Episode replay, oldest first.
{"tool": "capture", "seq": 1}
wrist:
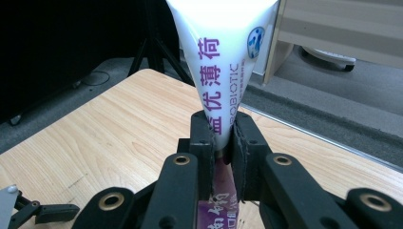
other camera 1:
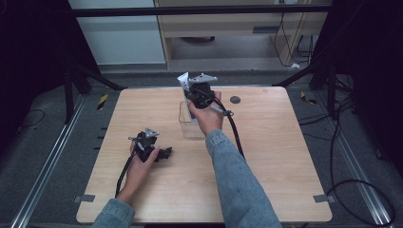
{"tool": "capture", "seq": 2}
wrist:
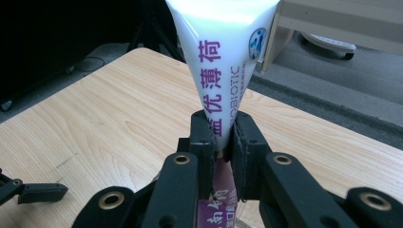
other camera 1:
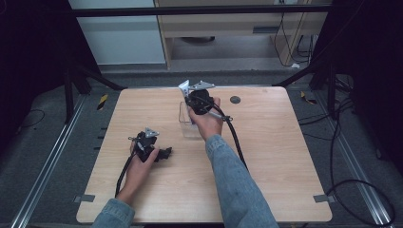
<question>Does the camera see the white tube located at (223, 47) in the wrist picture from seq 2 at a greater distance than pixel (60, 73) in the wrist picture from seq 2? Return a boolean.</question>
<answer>False</answer>
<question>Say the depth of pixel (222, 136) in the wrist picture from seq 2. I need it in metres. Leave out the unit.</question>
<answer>0.090</answer>
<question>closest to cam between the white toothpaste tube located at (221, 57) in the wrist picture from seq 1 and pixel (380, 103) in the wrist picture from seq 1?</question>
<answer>white toothpaste tube located at (221, 57) in the wrist picture from seq 1</answer>
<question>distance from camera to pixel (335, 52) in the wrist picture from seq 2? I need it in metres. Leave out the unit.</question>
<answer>1.569</answer>
